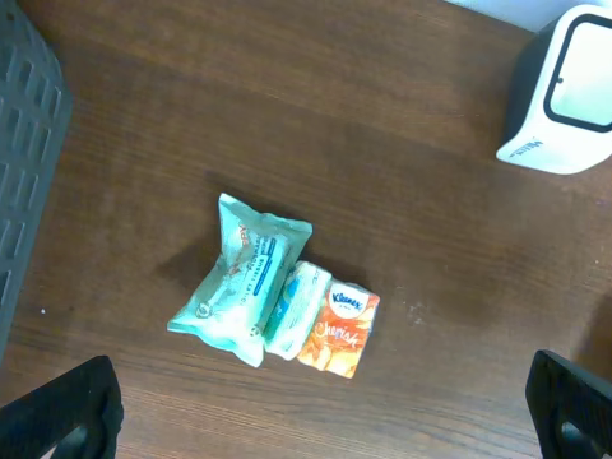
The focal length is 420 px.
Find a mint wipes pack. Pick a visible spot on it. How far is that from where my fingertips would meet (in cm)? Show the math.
Where the fingertips would meet: pixel (322, 376), depth ≈ 9.5 cm
Mint wipes pack: pixel (225, 314), depth ≈ 32.0 cm
Ahead = object depth − fingertip depth = 32.0 − 9.5 = 22.5 cm
Right of the fingertips ≈ -7.8 cm
Down from the fingertips ≈ 3.1 cm
Distance = √(ahead² + right² + down²) = √(22.5² + (-7.8)² + 3.1²) = 24.0 cm
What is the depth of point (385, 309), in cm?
38.4
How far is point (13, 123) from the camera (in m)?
0.27
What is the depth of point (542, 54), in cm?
34.8
